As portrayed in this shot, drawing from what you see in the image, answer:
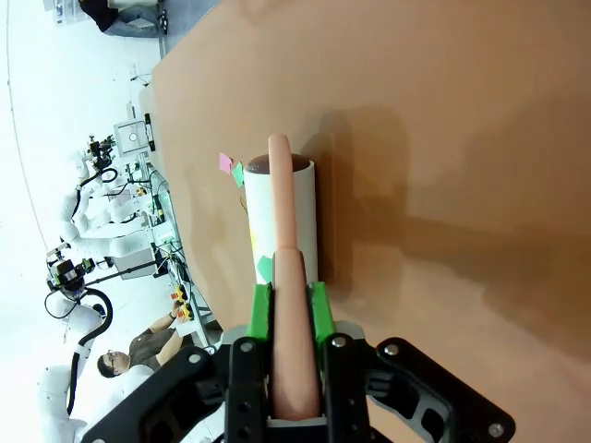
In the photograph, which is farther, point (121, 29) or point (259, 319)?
point (121, 29)

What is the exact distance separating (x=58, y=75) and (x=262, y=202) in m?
5.375

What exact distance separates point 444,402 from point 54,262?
3.292 ft

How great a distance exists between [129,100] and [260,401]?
17.513ft

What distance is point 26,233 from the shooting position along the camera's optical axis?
391.5 centimetres

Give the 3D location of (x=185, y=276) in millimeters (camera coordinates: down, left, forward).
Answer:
(302, 688, 1991)

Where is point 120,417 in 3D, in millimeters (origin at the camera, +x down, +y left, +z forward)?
(56, 52, 78)

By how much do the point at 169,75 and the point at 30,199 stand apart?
16.124 feet

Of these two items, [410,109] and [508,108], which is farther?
[410,109]

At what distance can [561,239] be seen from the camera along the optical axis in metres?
0.095

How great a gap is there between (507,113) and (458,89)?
0.025 metres

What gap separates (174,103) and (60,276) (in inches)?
21.76

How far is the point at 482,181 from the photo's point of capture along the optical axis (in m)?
0.122

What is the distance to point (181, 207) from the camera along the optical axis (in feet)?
2.615

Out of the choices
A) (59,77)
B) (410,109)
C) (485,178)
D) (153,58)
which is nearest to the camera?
(485,178)

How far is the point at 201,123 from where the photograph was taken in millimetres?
474

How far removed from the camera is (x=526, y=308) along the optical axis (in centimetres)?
11.4

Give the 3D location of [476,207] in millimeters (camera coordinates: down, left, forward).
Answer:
(-9, -76, 128)

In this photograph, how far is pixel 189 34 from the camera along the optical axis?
433 mm

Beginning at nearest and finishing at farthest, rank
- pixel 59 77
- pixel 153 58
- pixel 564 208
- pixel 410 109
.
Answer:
pixel 564 208, pixel 410 109, pixel 59 77, pixel 153 58

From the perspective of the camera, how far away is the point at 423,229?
0.522ft

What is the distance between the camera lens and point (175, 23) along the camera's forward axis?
11.716 feet
